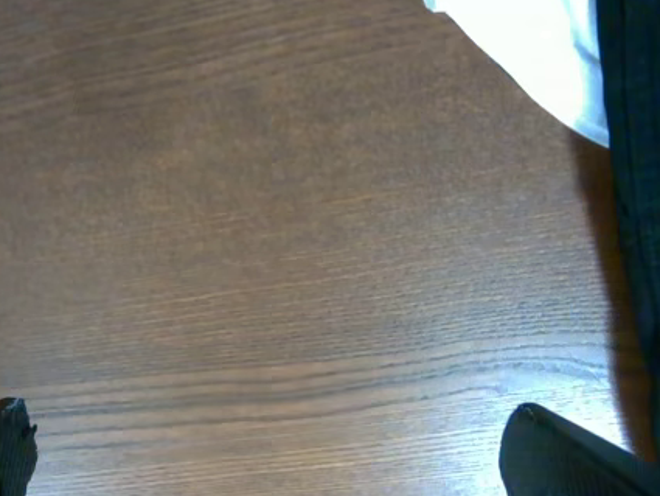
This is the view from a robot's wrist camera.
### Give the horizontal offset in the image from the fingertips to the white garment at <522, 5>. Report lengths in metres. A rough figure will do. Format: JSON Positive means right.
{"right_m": 0.12}

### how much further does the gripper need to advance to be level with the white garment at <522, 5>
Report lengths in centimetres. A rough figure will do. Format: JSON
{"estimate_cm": 18}

